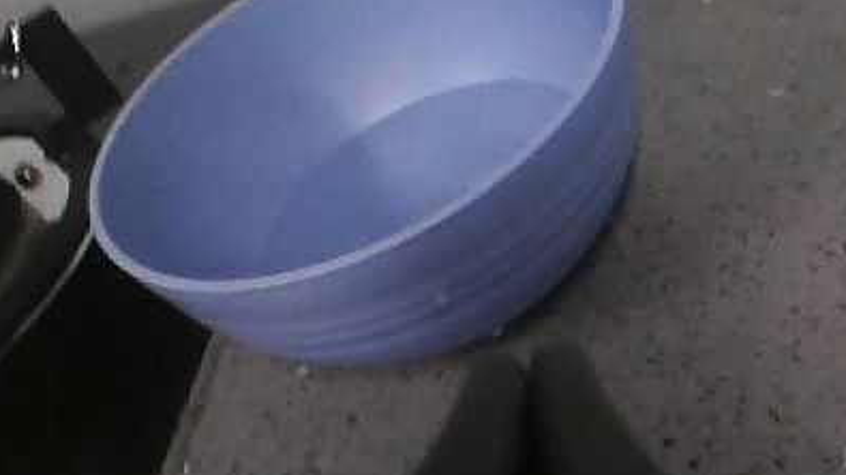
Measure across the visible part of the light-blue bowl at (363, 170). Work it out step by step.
Actual size ≈ 13.2 cm
Edge pixels: (101, 243), (629, 68)
Apparent size = √((629 - 101)² + (243 - 68)²) = 556 px
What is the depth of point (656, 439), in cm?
24.4
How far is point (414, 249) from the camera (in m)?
0.214
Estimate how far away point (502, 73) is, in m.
0.346
